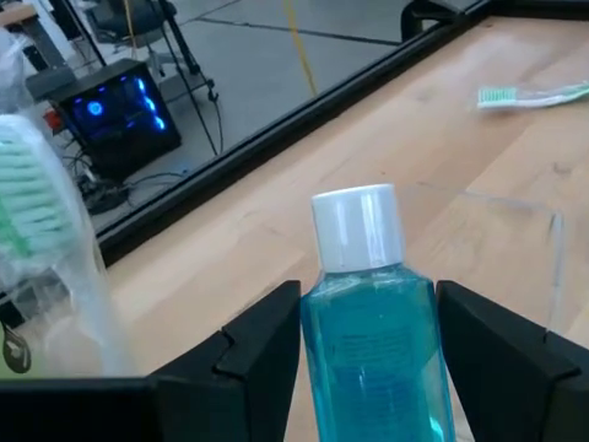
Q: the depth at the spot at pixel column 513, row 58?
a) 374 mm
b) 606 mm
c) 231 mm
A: a
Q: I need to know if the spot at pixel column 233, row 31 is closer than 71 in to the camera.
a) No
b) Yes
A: a
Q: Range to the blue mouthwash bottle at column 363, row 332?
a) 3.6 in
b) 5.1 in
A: a
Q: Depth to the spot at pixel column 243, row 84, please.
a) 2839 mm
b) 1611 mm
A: a
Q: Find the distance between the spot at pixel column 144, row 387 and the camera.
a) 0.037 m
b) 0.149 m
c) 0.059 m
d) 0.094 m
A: a
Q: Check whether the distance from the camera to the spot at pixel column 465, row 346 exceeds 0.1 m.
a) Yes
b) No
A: b
